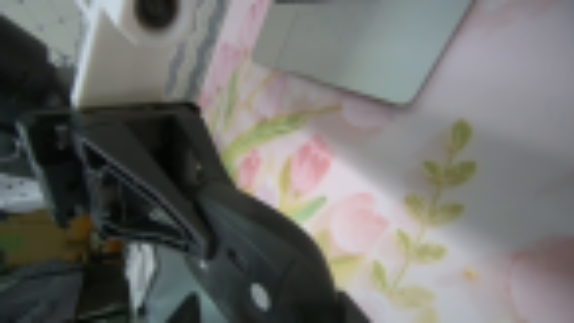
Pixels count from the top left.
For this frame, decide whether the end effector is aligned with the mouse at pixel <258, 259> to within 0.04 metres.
yep
